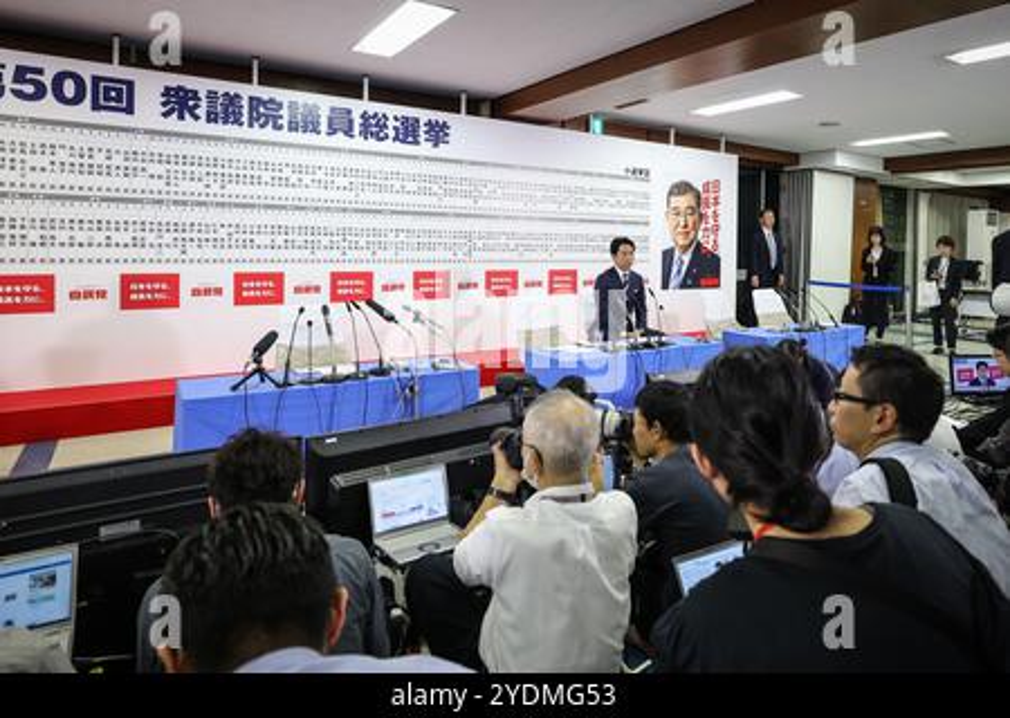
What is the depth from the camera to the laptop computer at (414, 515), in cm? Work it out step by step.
Opposite edges: (383, 477), (404, 566)
True span parallel to the image plane ≈ 25.5 cm
Span in the image = √((404 − 383)² + (566 − 477)²) = 91 px
Focal length ≈ 670 px
Distance from the camera = focal length × true span / span in the image = 670 × 25.5 / 91 = 187.7 cm
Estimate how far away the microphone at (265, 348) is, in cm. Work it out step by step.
Opposite edges: (275, 329), (252, 361)
True span parallel to the image plane ≈ 21.4 cm
Span in the image = √((275 − 252)² + (361 − 329)²) = 39 px
Distance from the camera = focal length × true span / span in the image = 670 × 21.4 / 39 = 367.6 cm
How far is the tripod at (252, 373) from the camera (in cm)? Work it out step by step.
Opposite edges: (230, 389), (282, 384)
True span parallel to the image plane ≈ 29.4 cm
Span in the image = √((282 − 230)² + (389 − 384)²) = 52 px
Distance from the camera = focal length × true span / span in the image = 670 × 29.4 / 52 = 378.8 cm
